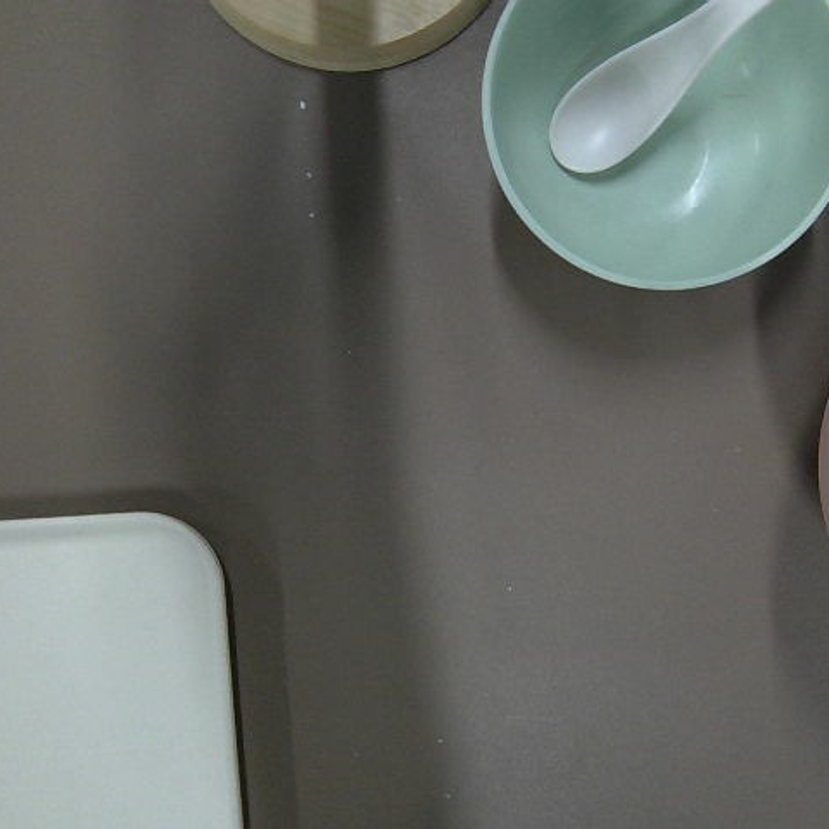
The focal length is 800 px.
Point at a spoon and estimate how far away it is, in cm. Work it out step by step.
Position in the image: (620, 102)
Opposite edges: (631, 47), (681, 97)
Size in pixels = √((681 - 631)² + (97 - 47)²) = 71 px
Actual size ≈ 2.8 cm
Distance = focal length · actual size / size in pixels = 800 · 2.8 / 71 = 31.5 cm
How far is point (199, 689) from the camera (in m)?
0.353
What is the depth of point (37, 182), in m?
0.345
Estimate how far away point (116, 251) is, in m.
0.346
